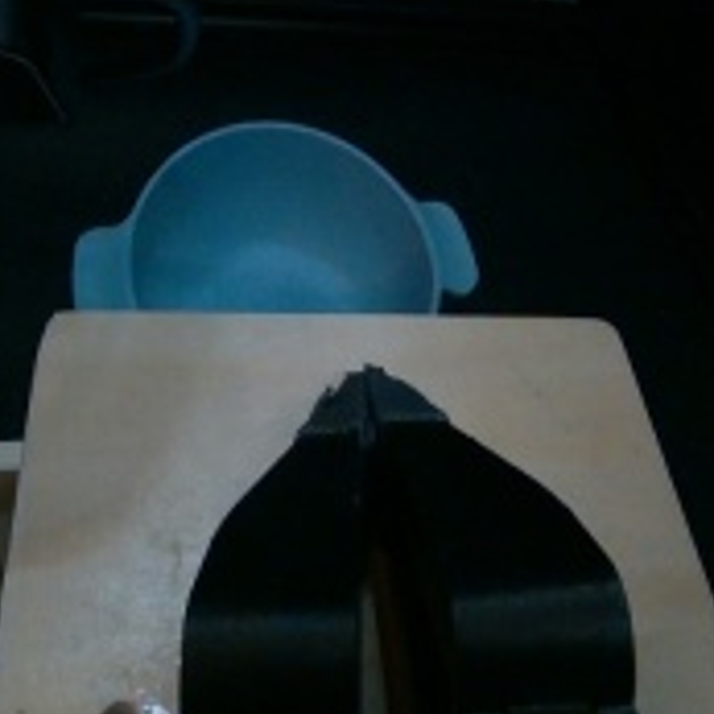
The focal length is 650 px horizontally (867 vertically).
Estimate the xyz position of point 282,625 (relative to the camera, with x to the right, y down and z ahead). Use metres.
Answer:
(-0.008, 0.023, 0.073)

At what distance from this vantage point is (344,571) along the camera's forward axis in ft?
0.26

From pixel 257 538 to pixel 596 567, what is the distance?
0.04 metres

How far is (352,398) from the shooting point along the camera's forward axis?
4.95 inches

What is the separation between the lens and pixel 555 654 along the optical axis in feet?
0.24

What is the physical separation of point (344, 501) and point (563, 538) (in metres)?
0.03

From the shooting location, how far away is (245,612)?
0.07m

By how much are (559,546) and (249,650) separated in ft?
0.13

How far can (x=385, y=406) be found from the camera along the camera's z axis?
12.2 centimetres

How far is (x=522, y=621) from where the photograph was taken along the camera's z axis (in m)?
0.07

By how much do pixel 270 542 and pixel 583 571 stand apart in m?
0.04

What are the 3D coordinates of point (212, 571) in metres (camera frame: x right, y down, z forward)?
(-0.018, 0.020, 0.079)

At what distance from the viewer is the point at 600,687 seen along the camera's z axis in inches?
2.87

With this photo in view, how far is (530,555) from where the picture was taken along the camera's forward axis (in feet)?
0.27

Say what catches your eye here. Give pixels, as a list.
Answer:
- blue-grey bowl (270, 229)
